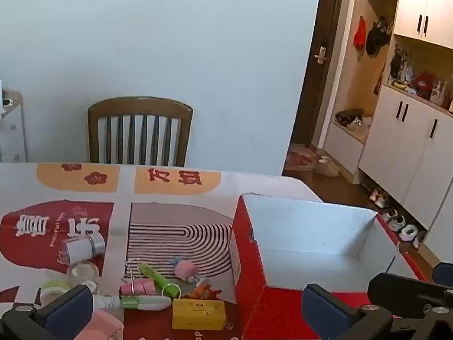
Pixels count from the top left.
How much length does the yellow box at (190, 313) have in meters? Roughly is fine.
0.07

